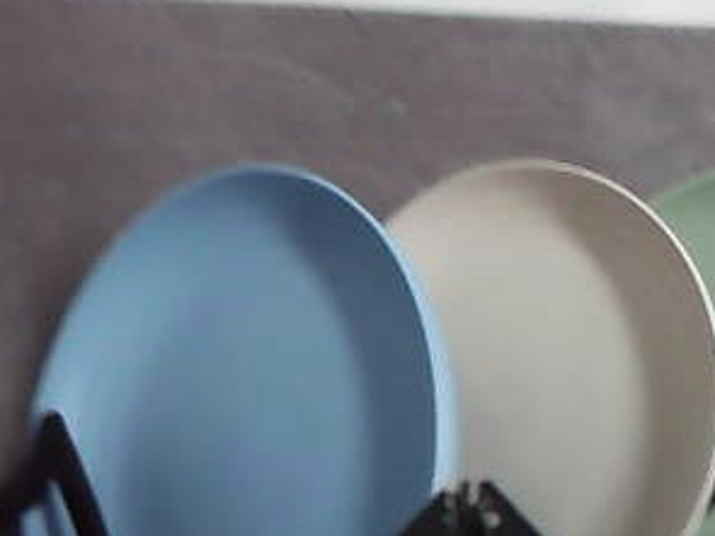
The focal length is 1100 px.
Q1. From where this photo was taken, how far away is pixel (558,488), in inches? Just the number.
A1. 16.9

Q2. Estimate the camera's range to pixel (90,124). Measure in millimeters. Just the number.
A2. 672

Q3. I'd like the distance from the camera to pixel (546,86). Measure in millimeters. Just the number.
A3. 886

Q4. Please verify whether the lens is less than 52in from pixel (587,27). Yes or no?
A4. yes

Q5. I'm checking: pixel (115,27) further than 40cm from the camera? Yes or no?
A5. yes

